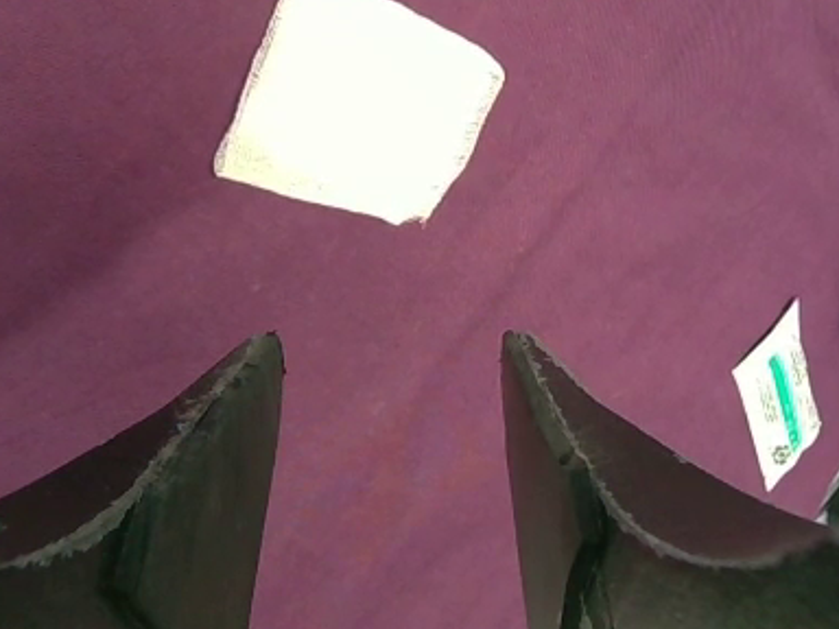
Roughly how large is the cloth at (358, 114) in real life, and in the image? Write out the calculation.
Physical span ~ 5.2 cm
Edges: (320, 203), (405, 6)
Span in pixels = sqrt((405 - 320)**2 + (203 - 6)**2) = 215 px
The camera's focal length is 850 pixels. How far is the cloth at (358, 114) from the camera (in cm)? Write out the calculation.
Depth = focal length * physical span / span in pixels = 850 * 5.2 / 215 = 20.6 cm
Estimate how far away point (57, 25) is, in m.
0.160
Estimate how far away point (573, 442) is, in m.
0.095
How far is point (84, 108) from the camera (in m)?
0.167
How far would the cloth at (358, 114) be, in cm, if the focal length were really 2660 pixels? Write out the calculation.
Depth = focal length * physical span / span in pixels = 2660 * 5.2 / 215 = 64.3 cm
